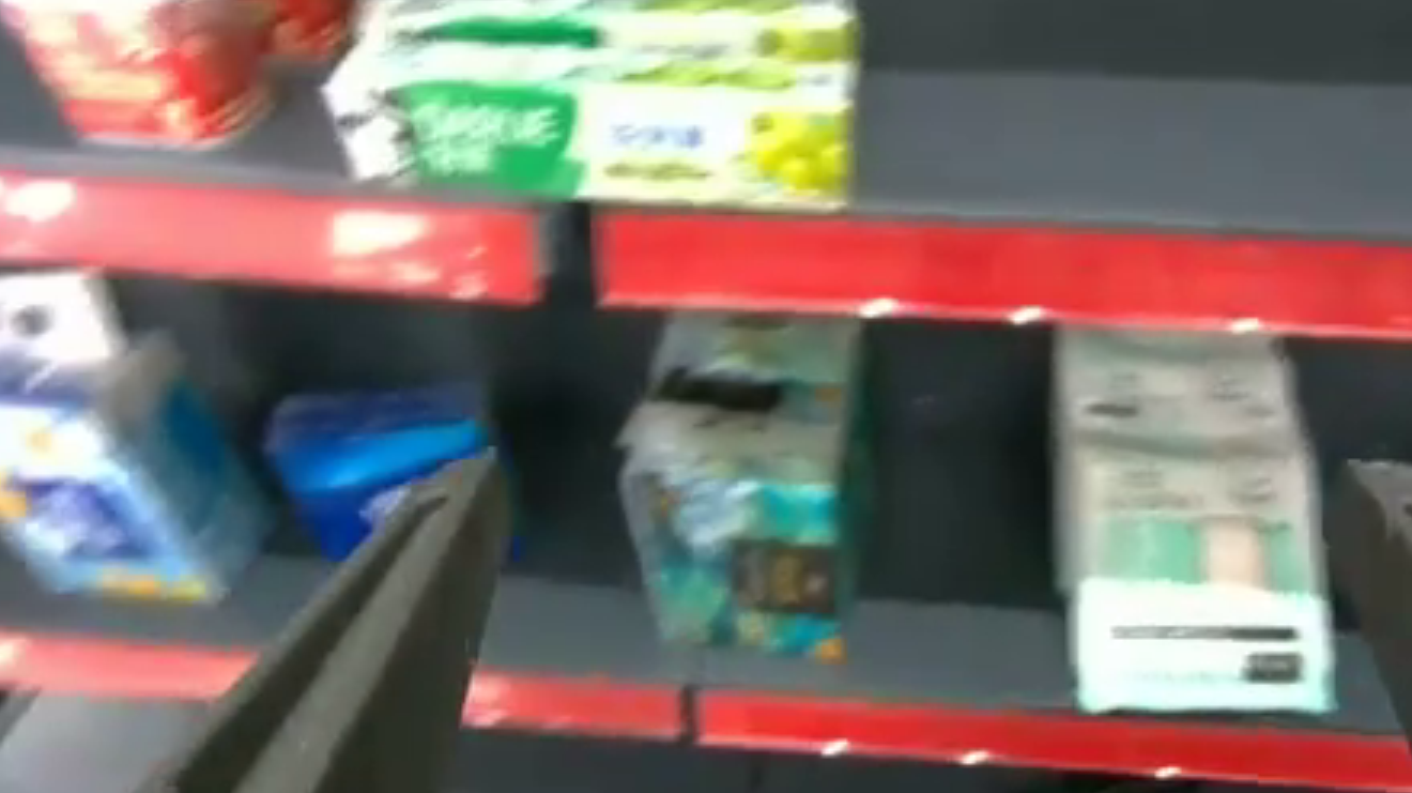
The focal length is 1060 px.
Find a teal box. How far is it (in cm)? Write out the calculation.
Location: (88, 454)
Opposite edges: (19, 358), (175, 597)
Size in pixels = √((175 - 19)² + (597 - 358)²) = 285 px
Real size ≈ 20.0 cm
Distance = focal length × real size / size in pixels = 1060 × 20.0 / 285 = 74.4 cm
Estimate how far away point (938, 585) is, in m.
0.84
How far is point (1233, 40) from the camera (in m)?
0.58
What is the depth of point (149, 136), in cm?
48.9
